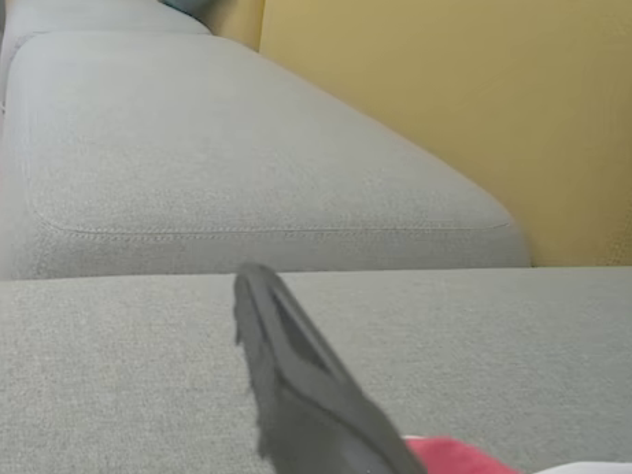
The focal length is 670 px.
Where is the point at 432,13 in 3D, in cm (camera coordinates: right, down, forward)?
(15.8, -32.0, 104.3)

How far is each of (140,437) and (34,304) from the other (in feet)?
0.495

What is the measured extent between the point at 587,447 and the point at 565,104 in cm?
53.1

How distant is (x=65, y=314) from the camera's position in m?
0.408

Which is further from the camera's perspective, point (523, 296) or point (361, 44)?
point (361, 44)

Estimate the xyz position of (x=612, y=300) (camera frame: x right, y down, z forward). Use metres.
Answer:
(0.201, 0.045, 0.555)

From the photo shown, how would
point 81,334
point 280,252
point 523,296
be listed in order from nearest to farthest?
point 81,334, point 523,296, point 280,252

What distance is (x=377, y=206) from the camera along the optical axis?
74.7 cm

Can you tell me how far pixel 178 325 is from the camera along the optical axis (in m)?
0.416

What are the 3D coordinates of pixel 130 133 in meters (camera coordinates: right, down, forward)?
(-0.218, -0.126, 0.789)

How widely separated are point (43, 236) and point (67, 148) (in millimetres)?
174

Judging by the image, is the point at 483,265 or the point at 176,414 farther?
the point at 483,265

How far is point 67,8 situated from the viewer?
70.46 inches

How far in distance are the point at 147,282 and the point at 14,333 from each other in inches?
4.91

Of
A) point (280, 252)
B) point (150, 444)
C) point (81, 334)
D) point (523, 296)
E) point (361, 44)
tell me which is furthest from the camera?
point (361, 44)

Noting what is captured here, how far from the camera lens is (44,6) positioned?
185.2 centimetres

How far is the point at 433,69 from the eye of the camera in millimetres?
1035

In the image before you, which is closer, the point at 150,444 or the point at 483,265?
the point at 150,444

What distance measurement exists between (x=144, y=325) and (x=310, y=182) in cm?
37.1

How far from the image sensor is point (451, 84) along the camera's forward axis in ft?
3.281

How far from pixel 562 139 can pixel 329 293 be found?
43.8cm

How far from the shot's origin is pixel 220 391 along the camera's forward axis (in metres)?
0.358

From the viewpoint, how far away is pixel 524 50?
0.882 metres
